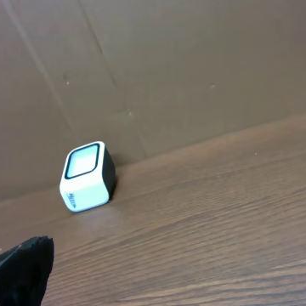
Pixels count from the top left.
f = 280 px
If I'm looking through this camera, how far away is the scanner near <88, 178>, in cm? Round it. 52 centimetres
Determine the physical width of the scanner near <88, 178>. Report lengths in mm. 118 millimetres
